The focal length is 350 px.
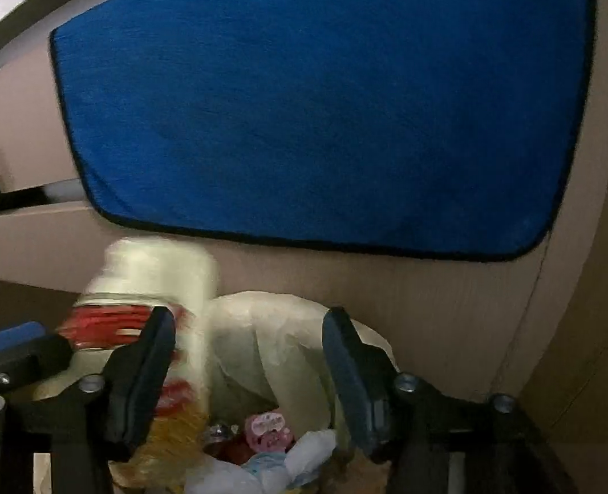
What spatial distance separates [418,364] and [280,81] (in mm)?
281

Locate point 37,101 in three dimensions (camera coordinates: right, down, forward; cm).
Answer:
(-22.2, -12.3, 21.5)

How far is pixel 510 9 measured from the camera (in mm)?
137

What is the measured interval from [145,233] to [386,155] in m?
0.207

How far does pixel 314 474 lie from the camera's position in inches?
9.18

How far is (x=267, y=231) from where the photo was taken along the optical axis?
250mm

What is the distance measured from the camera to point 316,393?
254 mm

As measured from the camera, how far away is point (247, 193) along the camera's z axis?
0.763 ft

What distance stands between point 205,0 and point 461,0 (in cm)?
14.6

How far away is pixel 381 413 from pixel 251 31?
0.191 m

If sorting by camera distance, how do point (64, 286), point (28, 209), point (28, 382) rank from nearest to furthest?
point (28, 382) → point (28, 209) → point (64, 286)

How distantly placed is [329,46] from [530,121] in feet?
0.424

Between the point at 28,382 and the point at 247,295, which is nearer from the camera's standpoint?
the point at 28,382

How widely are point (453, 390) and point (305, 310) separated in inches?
8.66

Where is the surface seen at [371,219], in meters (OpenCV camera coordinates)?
(0.045, -0.018, 0.230)

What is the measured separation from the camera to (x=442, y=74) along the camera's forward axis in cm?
16.8

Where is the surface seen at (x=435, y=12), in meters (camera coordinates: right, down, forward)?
(0.076, -0.122, 0.148)

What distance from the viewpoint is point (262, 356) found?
0.269m

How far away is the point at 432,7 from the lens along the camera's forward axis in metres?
0.147

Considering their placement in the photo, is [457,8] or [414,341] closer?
[457,8]

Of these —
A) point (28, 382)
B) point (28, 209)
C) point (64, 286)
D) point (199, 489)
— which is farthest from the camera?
point (64, 286)

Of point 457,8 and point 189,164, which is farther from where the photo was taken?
point 189,164

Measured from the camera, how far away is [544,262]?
0.770 ft
